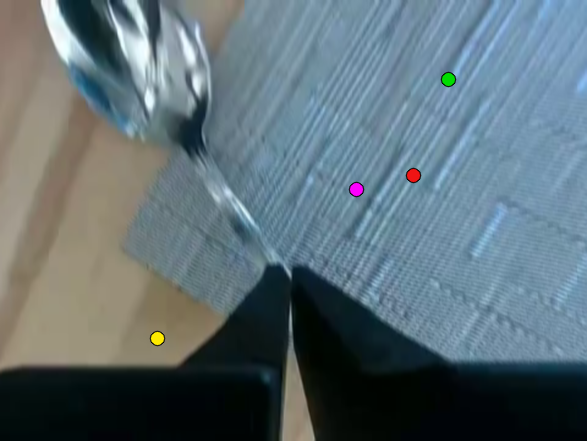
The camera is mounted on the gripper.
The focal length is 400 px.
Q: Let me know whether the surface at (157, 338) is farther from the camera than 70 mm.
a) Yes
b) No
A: a
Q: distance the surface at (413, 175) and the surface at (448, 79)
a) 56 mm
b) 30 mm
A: b
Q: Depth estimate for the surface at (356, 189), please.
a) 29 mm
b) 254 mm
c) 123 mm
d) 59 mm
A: c
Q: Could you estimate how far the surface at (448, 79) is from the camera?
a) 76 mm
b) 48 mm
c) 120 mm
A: c
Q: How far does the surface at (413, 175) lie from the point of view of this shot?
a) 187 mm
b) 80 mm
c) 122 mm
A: c
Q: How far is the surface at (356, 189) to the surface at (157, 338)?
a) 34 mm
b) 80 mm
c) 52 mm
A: b
